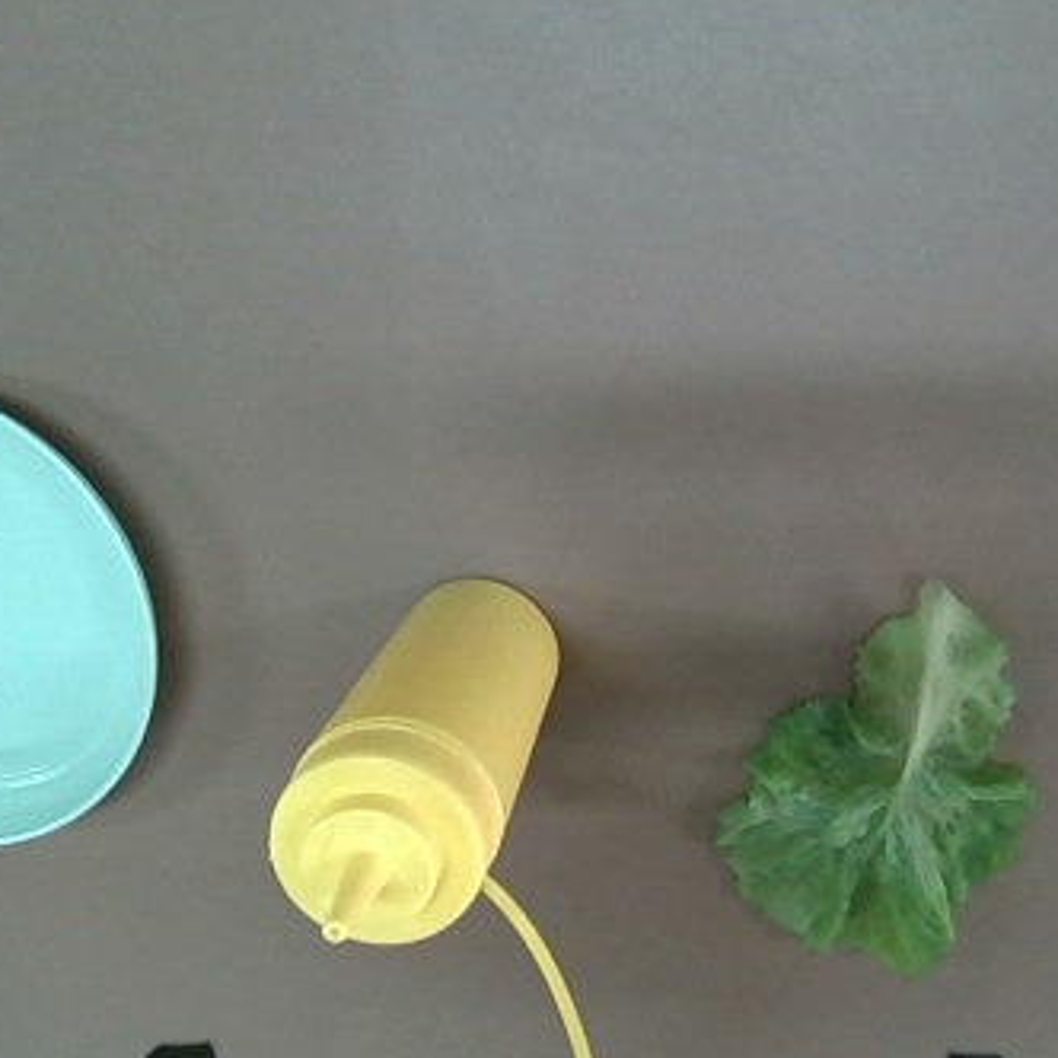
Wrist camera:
1. Suppose an object were set at the exact midpoint of the lettuce and the bottle at <393, 807>. Would it show up right of the lettuce in the image?
No
2. The arm sets a ruler down so it separates the lettuce from the bottle at <393, 807>. Which side of the ruler is the bottle at <393, 807> on in the image, left or right?
Left
3. If someone said the lettuce is farther from the camera than the bottle at <393, 807>, would they be right or wrong?
Right
